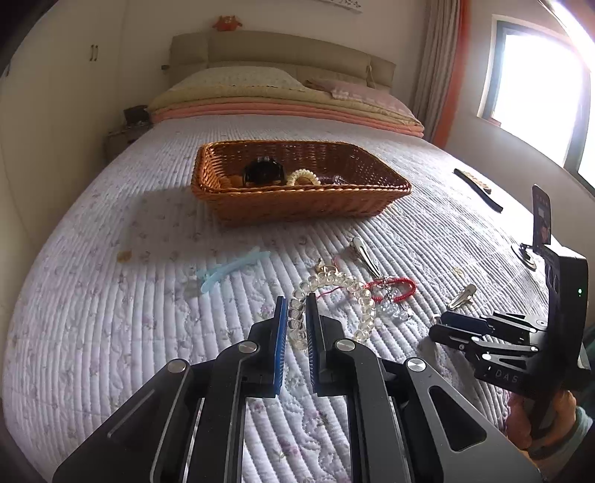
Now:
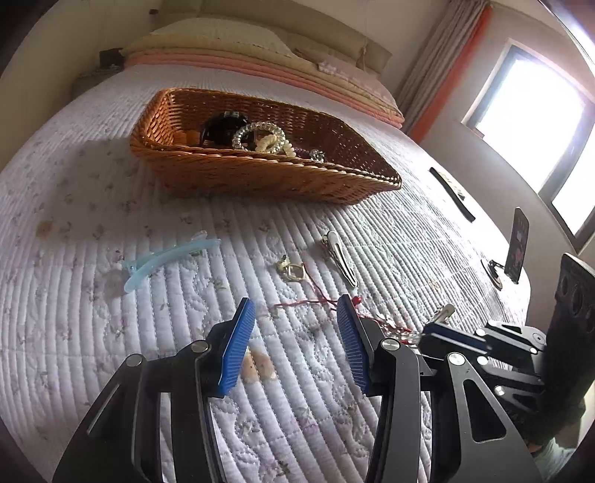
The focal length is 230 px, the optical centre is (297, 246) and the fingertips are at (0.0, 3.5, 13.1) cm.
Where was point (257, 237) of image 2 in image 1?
[297, 249]
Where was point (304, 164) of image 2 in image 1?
[324, 188]
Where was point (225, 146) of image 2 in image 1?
[263, 184]
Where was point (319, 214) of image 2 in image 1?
[346, 227]
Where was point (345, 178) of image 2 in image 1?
[360, 194]
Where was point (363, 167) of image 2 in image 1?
[379, 182]
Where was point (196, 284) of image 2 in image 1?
[255, 284]
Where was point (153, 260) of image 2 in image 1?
[220, 271]
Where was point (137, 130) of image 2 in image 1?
[195, 180]
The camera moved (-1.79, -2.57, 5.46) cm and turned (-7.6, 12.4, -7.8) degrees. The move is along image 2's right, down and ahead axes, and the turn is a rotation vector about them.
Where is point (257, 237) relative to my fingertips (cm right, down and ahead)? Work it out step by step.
Match in image 1: (297, 249)
Lens distortion: small
Corrected for the turn = (297, 249) rotated by (7.6, -12.4, 7.8) degrees = (248, 215)
Disparity in y = 215 - 237 = -22 px
Pixels from centre = 215 - 246 = -31 px
Depth = (focal length * move down - pixels from centre * move ahead) / disparity = (230 * (-2.57) - (-31) * 5.46) / (-22) = (-591.1 - (-169.26)) / (-22) = -421.84 / (-22) = 19.2 cm
Right of the camera = (x - centre x) * depth / focal length = (257 - 297) * 19.2 / 230 = -3.3 cm
Down from the camera = (y - centre y) * depth / focal length = (237 - 246) * 19.2 / 230 = -0.8 cm
Offset = (right, down, depth) - fingertips = (-3.3, -0.8, 19.2) - (0.0, 3.5, 13.1) = (-3.3, -4.3, 6.1) cm
Between the fingers? no
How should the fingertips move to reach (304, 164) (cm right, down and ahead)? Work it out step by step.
Match in image 1: (324, 188)
Lens distortion: too large to triangulate
Depth by eye ~ 17.6 cm
Right of the camera ~ 0.5 cm
Down from the camera ~ -6.6 cm
Offset = (right, down, depth) - fingertips = (0.5, -6.6, 17.6) - (0.0, 3.5, 13.1) = (0.5, -10.1, 4.5) cm
Between the fingers? no
